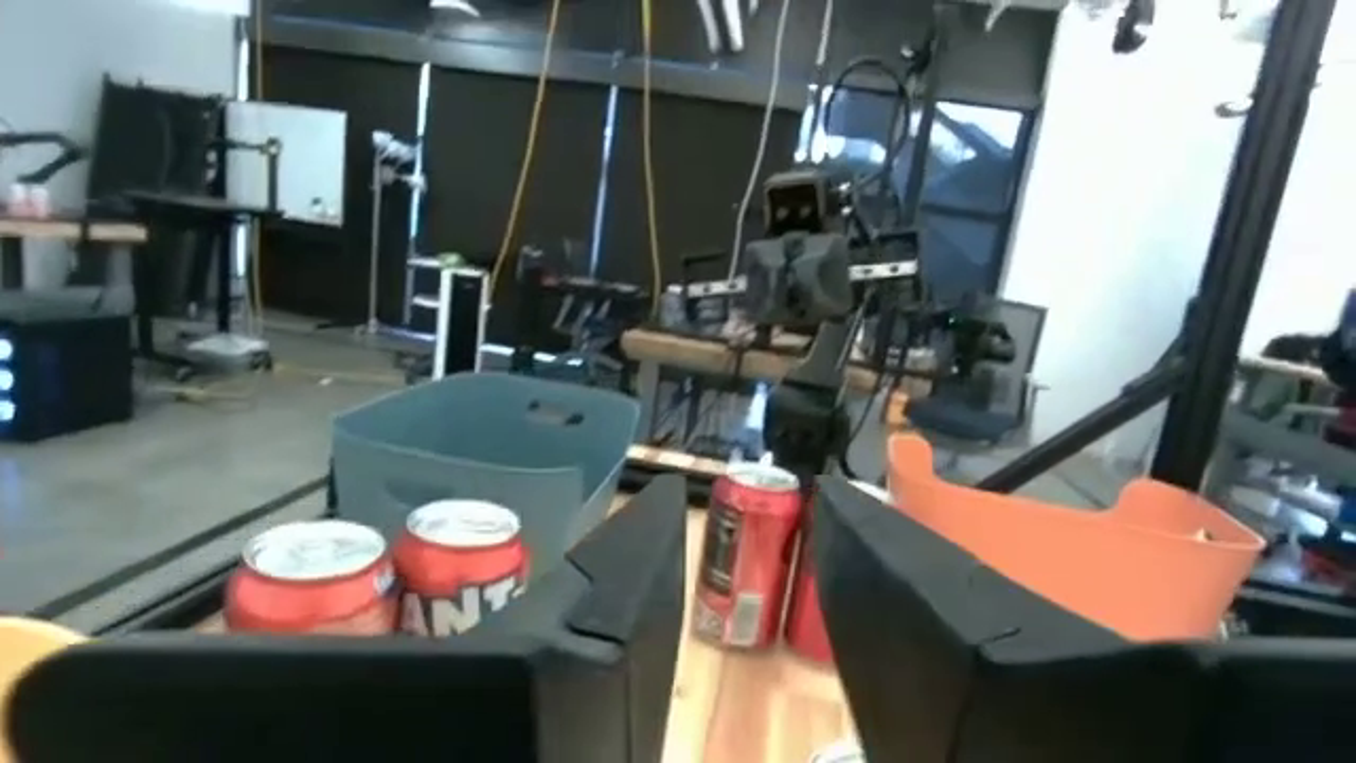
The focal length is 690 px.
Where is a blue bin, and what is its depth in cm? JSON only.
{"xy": [515, 441], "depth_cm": 70.8}
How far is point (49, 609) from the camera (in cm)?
186.1
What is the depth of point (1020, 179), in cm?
396.6
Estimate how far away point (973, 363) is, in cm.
213.9
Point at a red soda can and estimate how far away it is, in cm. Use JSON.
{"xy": [755, 494], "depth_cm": 46.3}
